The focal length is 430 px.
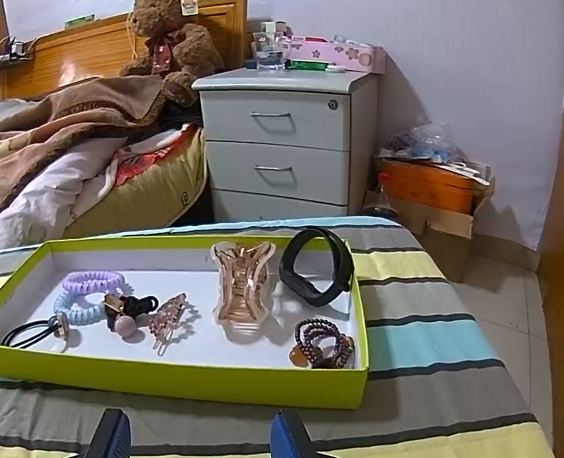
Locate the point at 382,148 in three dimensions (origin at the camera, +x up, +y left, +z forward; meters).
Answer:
(0.266, -0.329, 1.345)

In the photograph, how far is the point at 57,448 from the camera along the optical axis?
0.645 ft

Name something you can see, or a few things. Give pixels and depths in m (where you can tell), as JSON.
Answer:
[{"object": "lime-green tray", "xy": [159, 384], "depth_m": 0.231}, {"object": "pink sparkly clip", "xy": [170, 321], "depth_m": 0.292}, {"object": "beaded bracelet", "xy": [325, 346]}, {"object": "black wristband", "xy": [319, 266], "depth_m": 0.360}]

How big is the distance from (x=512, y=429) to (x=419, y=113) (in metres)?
1.259

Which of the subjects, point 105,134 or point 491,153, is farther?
point 491,153

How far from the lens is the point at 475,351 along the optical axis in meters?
0.279

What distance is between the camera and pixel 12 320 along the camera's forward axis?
294mm

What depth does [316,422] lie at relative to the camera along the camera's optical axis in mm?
227

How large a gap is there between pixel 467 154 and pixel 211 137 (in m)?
0.824

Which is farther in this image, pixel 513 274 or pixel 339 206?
pixel 513 274

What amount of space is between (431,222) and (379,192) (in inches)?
6.73

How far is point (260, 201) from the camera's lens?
1.146m

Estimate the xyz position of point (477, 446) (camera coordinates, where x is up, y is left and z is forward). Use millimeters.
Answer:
(-116, -120, 207)

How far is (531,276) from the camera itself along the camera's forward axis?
1.309 meters

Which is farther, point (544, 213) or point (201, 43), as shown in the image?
point (544, 213)

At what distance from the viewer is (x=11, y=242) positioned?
0.611 m

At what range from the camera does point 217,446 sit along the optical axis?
209mm

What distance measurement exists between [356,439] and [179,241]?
0.734 ft
